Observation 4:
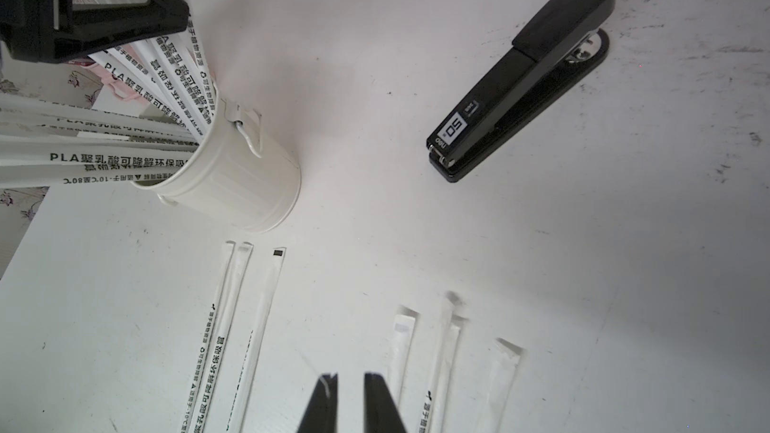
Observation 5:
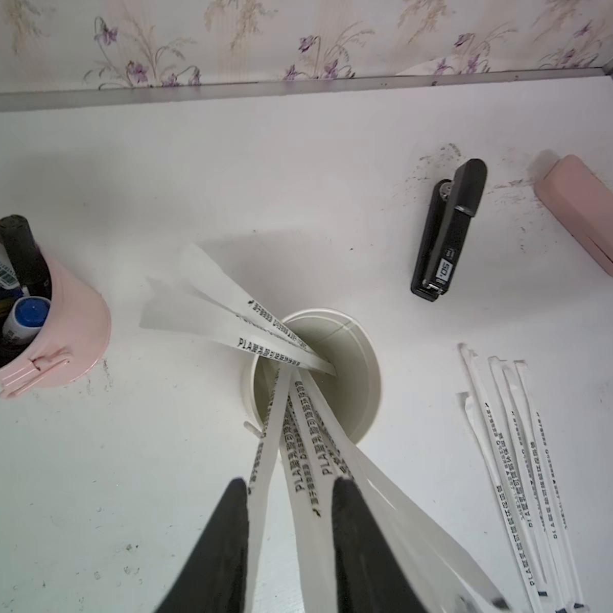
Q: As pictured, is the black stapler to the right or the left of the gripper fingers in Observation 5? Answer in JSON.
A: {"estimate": "right"}
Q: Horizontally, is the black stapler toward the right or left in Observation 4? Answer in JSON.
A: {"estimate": "right"}
